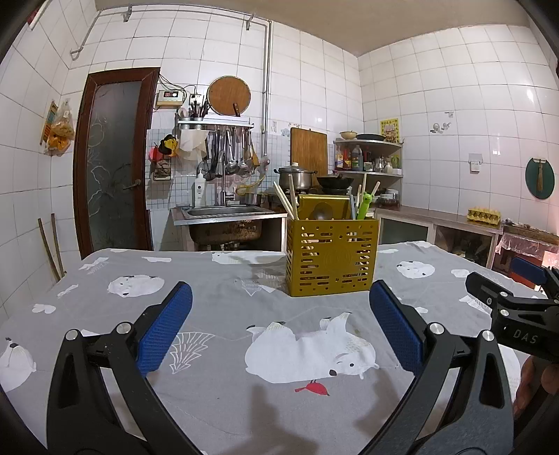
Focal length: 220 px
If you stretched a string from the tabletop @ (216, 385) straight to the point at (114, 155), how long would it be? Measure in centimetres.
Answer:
167.9 centimetres
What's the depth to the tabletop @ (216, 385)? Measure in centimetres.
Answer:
15.9 centimetres
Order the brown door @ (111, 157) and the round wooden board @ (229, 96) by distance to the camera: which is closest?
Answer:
The brown door
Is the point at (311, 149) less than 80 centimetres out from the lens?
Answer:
No
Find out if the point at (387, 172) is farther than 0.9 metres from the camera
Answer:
Yes
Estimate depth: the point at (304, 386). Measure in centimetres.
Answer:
16.3 centimetres
